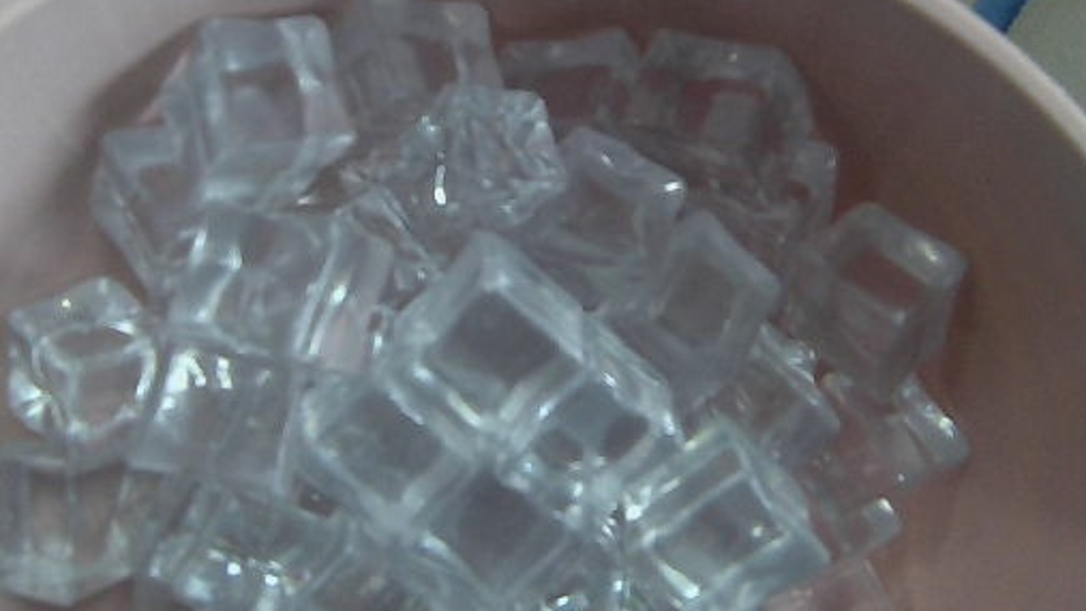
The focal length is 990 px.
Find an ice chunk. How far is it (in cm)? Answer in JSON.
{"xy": [716, 526], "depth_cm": 15.9}
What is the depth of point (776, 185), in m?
0.166
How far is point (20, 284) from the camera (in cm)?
16.2
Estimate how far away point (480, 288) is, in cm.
15.4
